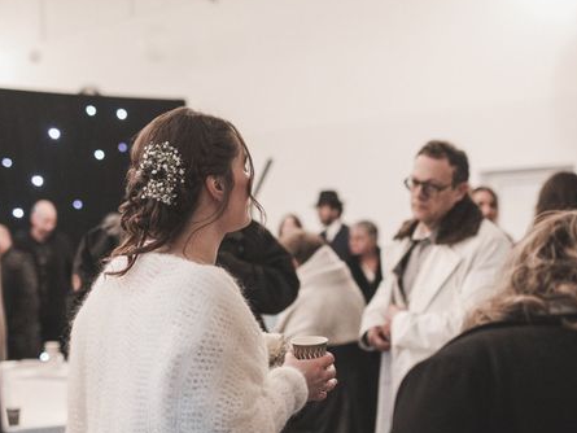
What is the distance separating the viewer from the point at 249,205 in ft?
5.68

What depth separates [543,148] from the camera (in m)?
7.46

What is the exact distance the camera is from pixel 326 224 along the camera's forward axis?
716cm

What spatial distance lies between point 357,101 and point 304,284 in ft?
18.0

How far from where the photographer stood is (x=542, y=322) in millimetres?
1155

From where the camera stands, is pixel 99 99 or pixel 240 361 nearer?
pixel 240 361

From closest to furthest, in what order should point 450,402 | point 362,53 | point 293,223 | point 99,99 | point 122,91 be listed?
point 450,402 < point 99,99 < point 293,223 < point 362,53 < point 122,91

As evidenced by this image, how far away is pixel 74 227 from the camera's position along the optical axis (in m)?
4.92

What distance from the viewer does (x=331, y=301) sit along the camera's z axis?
3483 millimetres

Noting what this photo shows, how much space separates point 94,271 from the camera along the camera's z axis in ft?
10.3

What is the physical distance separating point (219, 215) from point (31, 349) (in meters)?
3.68

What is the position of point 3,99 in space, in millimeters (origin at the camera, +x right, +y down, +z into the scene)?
(-1573, -648, 4280)

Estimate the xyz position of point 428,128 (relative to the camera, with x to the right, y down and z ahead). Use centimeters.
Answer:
(143, -89, 818)

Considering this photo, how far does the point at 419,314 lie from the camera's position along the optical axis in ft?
10.1

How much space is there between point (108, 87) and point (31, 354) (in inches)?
258

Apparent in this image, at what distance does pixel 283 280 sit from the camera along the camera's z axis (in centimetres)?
287

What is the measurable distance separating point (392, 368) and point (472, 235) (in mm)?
633

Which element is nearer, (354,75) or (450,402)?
(450,402)

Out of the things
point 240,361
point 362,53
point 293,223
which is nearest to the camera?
point 240,361

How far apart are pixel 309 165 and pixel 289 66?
3.85 ft

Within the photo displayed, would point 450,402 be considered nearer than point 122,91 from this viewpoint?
Yes

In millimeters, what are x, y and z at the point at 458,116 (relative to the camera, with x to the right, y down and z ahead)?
(1689, -998, 7992)

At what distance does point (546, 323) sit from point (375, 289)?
3.78 metres
